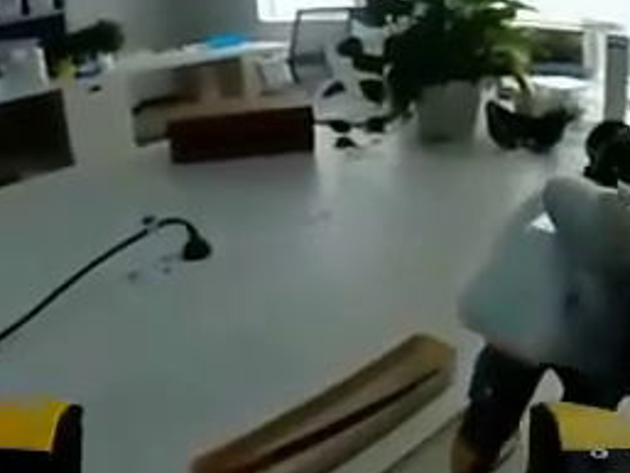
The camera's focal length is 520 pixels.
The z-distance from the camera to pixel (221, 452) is 345 mm.
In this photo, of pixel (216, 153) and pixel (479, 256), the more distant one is pixel (216, 153).
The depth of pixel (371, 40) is 1049 mm.
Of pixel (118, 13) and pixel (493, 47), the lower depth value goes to pixel (493, 47).
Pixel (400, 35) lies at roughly 1017 mm from the camera.
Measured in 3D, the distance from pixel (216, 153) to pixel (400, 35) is 457 mm.
